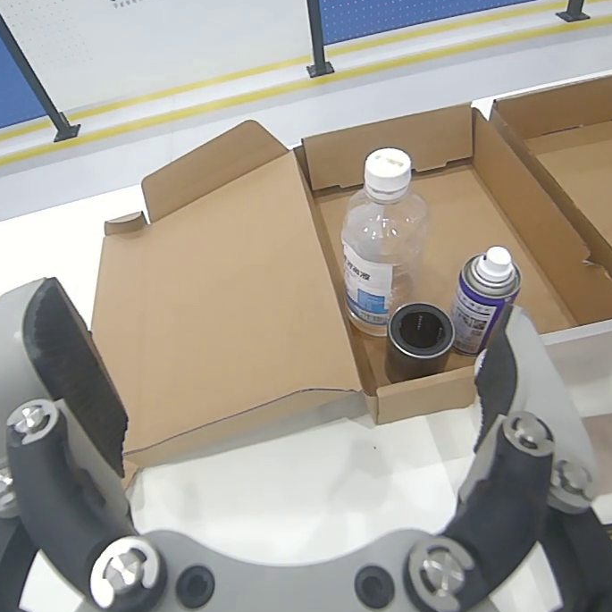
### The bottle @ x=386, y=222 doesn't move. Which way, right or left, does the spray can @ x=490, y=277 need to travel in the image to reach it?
left

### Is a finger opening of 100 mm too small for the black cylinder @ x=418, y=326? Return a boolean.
false

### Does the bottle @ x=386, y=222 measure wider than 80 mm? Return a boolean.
false

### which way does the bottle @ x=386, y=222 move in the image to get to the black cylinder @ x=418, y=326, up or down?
down

